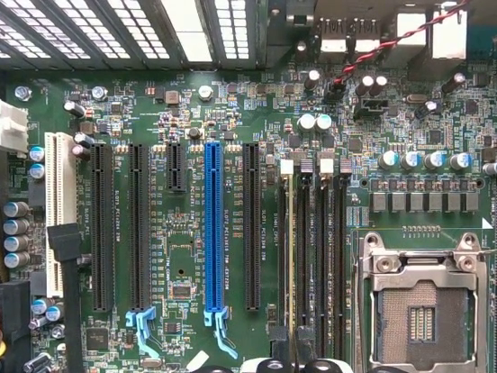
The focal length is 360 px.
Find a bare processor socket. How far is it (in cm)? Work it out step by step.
Location: (423, 315)
Edges: (363, 316), (486, 313)
Size in pixels = sqrt((486 - 363)^2 + (316 - 313)^2) = 123 px
Actual size ≈ 7.1 cm
Distance = focal length * actual size / size in pixels = 360 * 7.1 / 123 = 20.8 cm
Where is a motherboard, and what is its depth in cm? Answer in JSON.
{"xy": [189, 134], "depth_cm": 19.5}
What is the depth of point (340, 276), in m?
0.198
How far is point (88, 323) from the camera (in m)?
0.197
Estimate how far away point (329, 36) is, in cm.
18.1
